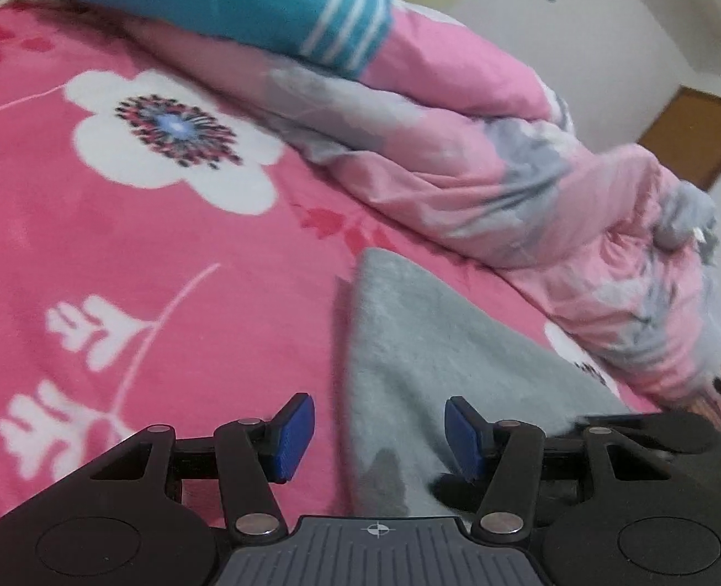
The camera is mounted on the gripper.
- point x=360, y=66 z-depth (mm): 411
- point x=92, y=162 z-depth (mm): 219
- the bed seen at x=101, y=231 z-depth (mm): 185
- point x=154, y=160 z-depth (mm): 270
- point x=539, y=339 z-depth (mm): 497
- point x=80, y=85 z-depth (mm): 276
